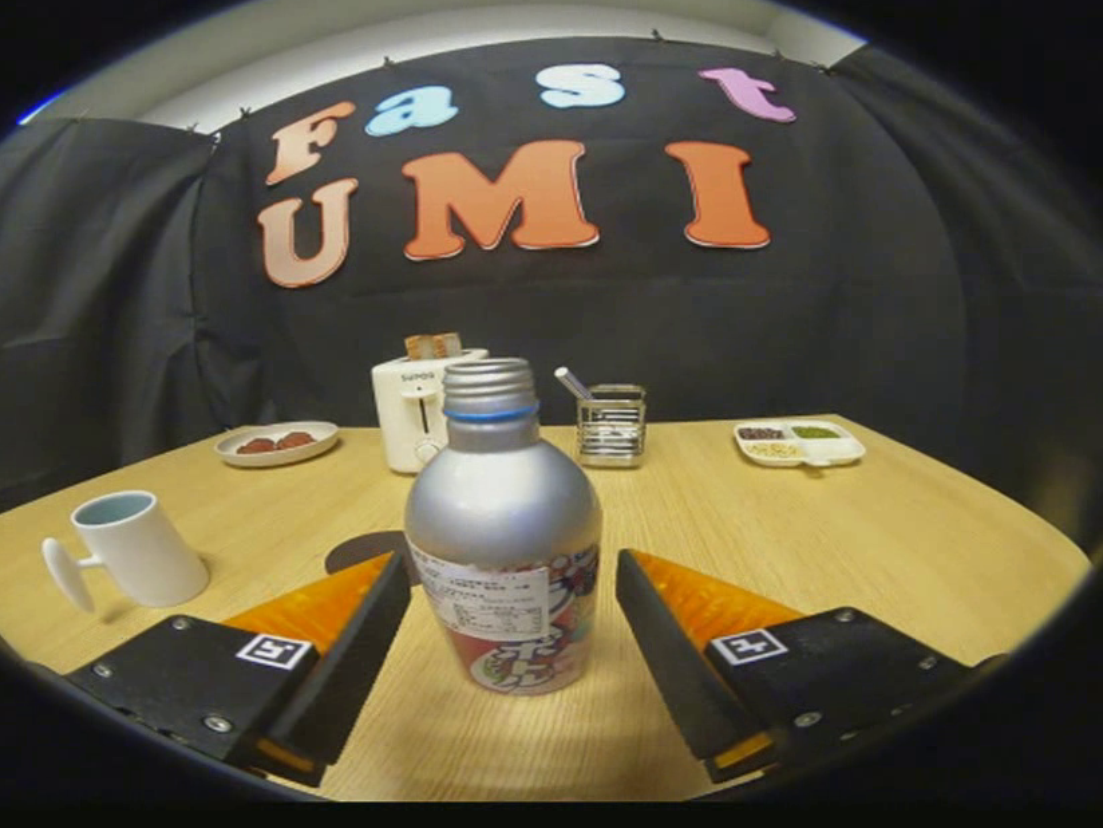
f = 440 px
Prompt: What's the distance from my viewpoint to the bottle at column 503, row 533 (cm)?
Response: The camera is 13.9 centimetres from the bottle at column 503, row 533.

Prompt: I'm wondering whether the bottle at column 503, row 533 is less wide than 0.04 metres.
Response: No

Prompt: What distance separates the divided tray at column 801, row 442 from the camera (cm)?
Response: It's roughly 46.9 centimetres from the lens.

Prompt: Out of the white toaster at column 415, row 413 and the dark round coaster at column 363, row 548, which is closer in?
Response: The dark round coaster is closest.

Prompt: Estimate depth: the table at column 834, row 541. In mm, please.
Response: The table at column 834, row 541 sits about 275 millimetres away.

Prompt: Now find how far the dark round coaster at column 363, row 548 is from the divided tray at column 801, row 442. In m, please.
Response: Looks like 0.530 metres.

